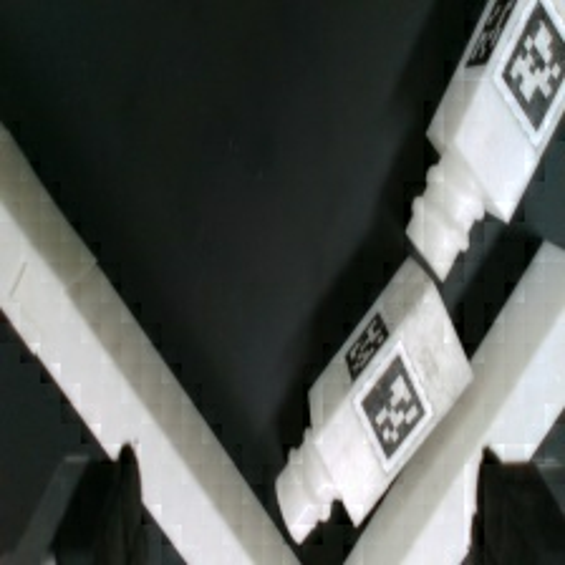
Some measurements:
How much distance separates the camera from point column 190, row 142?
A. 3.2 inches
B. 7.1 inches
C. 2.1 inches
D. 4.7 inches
B
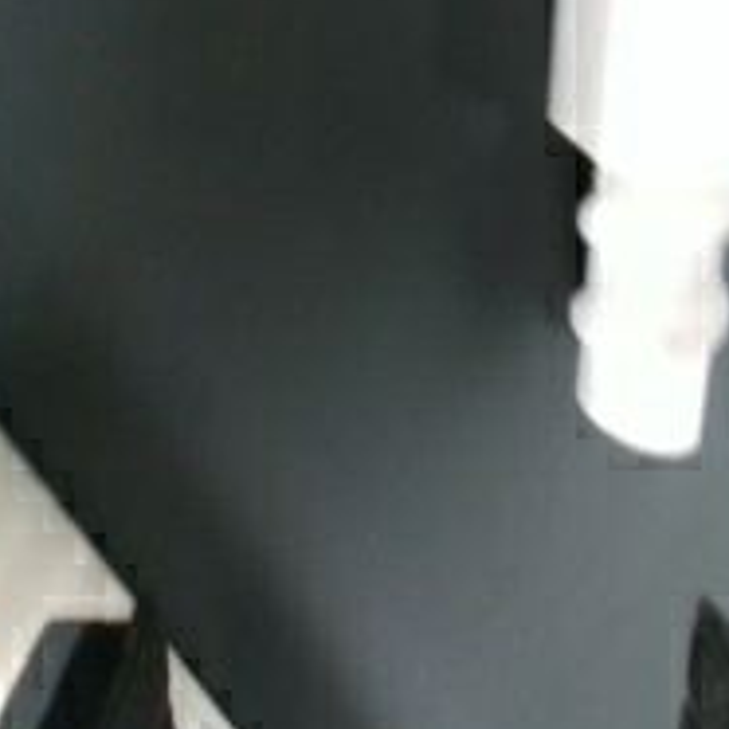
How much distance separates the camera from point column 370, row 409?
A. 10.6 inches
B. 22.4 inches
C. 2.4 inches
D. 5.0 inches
D
